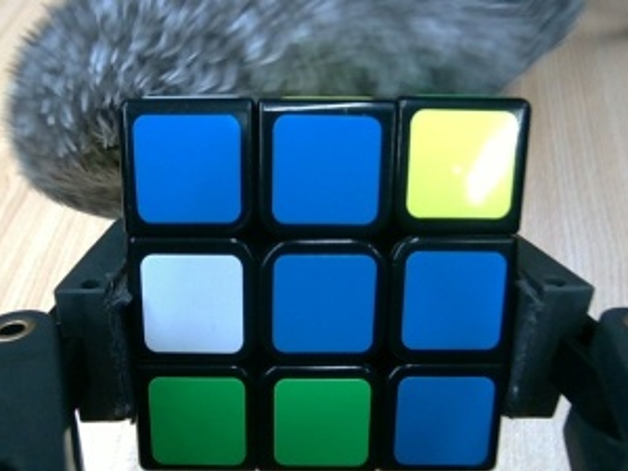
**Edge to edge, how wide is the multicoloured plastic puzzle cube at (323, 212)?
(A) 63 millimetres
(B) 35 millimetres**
A

